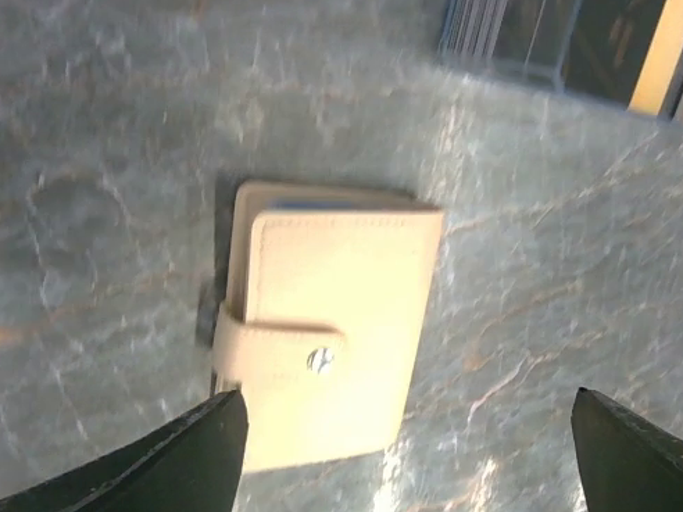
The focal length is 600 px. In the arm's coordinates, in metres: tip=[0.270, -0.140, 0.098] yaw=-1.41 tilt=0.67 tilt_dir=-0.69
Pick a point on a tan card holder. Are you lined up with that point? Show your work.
Tan card holder: at (331, 262)
Where the gripper would land if it went straight down: (302, 302)
Offset right in the image ≈ 0.011 m
Offset up in the image ≈ 0.012 m
Image right, in the arm's axes = (cos(yaw), sin(yaw)) = (cos(-1.41), sin(-1.41)) = (0.160, -0.987)
Image up, in the arm's axes = (-sin(yaw), cos(yaw)) = (0.987, 0.160)
Move = offset right × image right + offset up × image up = 0.011 × (0.160, -0.987) + 0.012 × (0.987, 0.160) = (0.014, -0.009) m
Target = tip + move = (0.270, -0.140) + (0.014, -0.009) = (0.284, -0.149) m
Distance to move = √(0.014² + (-0.009)²) = 0.017 m
Lined up (within 0.02 m)? 0.017 < 0.02, so yes
